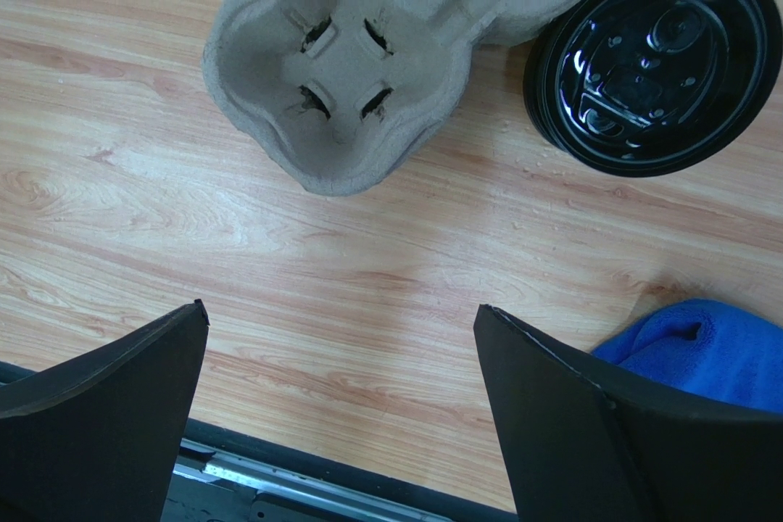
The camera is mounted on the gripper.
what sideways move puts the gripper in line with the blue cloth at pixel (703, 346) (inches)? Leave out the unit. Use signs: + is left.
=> -8.0
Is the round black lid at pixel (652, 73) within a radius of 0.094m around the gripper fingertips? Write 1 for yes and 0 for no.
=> 0
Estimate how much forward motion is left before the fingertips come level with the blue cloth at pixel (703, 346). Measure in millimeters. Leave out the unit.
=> 46
